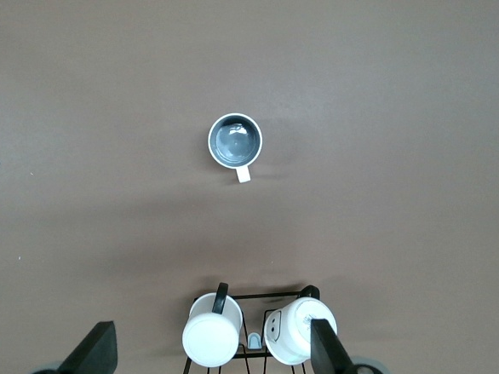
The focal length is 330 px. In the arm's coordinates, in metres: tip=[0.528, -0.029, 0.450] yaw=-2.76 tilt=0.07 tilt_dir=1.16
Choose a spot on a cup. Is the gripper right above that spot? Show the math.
Cup: pixel (215, 321)
Going straight down, the gripper lands at: (238, 198)
Gap right in the picture ≈ -0.034 m
Gap up in the picture ≈ -0.167 m
Picture right, in the arm's axes = (cos(yaw), sin(yaw)) = (cos(-2.76), sin(-2.76)) = (-0.928, -0.372)
Picture up, in the arm's axes = (-sin(yaw), cos(yaw)) = (0.372, -0.928)
Move = gap right · picture right + gap up · picture up = -0.034 · (-0.928, -0.372) + (-0.167) · (0.372, -0.928) = (-0.031, 0.168) m
Target = tip + move = (0.528, -0.029) + (-0.031, 0.168) = (0.497, 0.139) m
Distance to move = √((-0.031)² + 0.168²) = 0.171 m
Lined up (within 0.02 m)? 0.171 ≥ 0.02, so no
